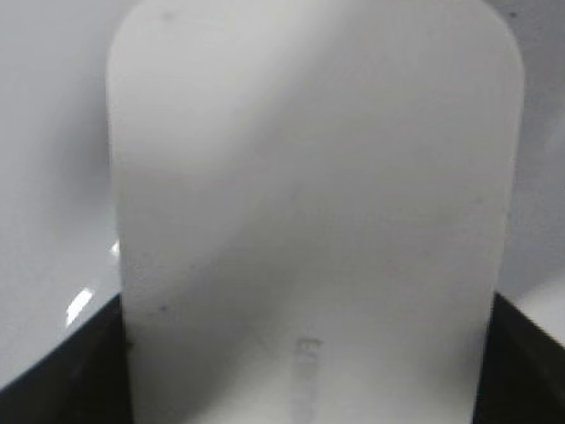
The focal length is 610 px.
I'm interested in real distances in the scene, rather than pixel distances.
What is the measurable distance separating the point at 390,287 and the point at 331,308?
0.033ft

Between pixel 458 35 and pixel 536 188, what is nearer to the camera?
pixel 458 35

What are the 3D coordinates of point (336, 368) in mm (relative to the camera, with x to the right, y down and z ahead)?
(9, 26, 102)

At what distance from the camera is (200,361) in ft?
0.337

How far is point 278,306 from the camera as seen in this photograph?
3.89 inches

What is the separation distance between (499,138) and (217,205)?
4.4 centimetres

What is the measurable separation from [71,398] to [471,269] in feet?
0.199

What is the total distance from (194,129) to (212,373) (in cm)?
4.1

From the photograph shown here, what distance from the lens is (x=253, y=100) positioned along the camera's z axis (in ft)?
0.294

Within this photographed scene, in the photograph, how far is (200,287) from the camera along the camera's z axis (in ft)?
0.324

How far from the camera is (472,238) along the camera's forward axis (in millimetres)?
94

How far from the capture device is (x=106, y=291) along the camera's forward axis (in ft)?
0.468

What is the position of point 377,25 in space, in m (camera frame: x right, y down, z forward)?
(0.014, -0.027, 0.086)

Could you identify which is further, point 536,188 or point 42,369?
point 536,188

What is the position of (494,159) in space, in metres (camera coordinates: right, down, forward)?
(0.032, -0.008, 0.090)

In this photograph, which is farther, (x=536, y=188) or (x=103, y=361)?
(x=536, y=188)

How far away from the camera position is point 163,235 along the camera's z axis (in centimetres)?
9.6

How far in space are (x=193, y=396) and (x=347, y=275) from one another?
1.34 inches

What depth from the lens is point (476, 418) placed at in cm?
10.7

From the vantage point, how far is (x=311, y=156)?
0.091 meters

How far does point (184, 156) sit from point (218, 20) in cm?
2.0
